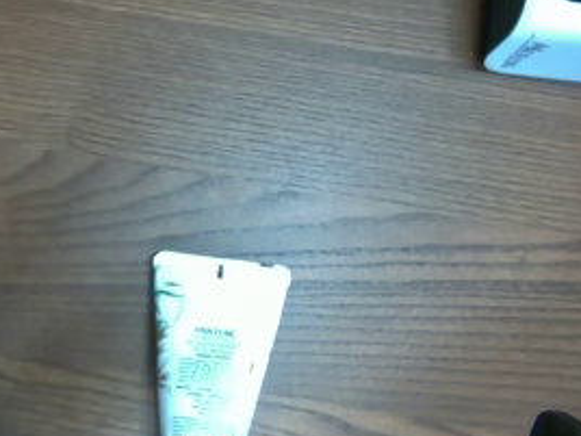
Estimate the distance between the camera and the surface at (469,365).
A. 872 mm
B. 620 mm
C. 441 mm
C. 441 mm

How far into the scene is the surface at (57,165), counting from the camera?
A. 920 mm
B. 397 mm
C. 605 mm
B. 397 mm

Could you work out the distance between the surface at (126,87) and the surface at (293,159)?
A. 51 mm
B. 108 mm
B. 108 mm

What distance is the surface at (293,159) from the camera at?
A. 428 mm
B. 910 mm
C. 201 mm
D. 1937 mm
A. 428 mm

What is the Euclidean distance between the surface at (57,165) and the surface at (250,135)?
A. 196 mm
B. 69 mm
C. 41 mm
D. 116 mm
D. 116 mm

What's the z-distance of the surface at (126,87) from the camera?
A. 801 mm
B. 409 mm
B. 409 mm

